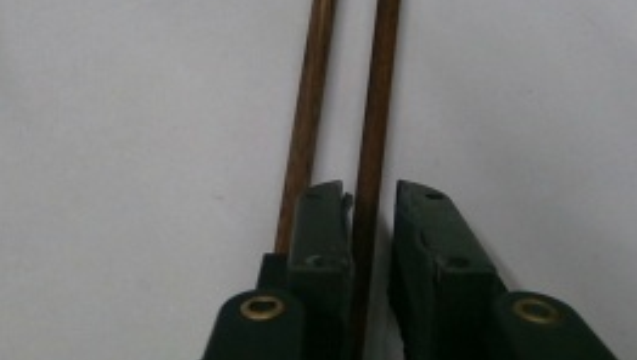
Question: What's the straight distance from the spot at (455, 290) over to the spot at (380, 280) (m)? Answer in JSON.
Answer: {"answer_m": 0.032}

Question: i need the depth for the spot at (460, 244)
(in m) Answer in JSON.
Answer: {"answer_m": 0.074}

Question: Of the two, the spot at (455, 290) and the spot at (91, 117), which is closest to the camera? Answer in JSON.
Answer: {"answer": "spot at (455, 290)"}

